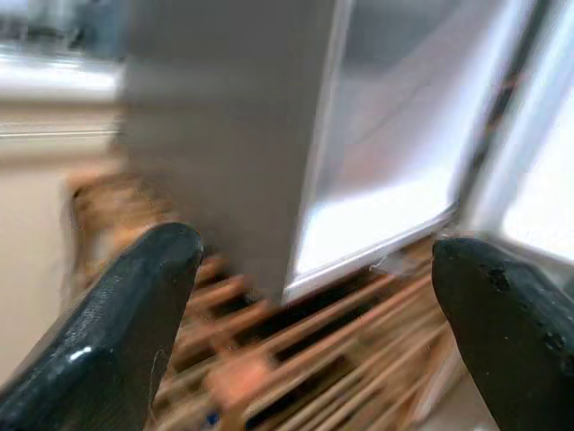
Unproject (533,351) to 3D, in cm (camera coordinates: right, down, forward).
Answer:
(4.4, 2.4, 6.4)

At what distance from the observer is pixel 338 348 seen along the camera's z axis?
0.364 meters

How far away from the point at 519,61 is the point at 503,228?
0.807 ft

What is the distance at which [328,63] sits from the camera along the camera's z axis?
0.264m

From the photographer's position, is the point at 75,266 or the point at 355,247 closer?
the point at 355,247

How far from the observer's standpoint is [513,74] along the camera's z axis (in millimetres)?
521

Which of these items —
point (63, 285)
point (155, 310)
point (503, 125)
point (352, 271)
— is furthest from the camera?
point (63, 285)

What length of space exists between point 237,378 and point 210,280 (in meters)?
0.144

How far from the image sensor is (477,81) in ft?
1.683

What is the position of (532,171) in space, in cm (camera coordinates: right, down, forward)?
(37.1, -6.7, 54.8)

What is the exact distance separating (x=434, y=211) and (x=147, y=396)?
54.5cm

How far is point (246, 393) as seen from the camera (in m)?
0.295

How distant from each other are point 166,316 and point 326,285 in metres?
0.359

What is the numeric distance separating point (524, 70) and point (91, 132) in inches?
26.05

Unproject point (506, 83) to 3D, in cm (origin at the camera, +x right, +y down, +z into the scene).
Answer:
(32.2, -19.3, 52.8)

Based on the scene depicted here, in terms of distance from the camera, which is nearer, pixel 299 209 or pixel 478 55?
pixel 299 209

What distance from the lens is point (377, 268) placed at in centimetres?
46.9

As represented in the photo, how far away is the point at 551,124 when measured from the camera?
50.5cm

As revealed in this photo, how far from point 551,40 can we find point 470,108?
0.401 feet

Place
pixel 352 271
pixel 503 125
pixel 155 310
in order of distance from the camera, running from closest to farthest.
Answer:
pixel 155 310 < pixel 352 271 < pixel 503 125

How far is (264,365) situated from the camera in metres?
0.317

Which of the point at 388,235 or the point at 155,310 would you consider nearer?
the point at 155,310

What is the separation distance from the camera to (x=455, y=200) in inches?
23.47
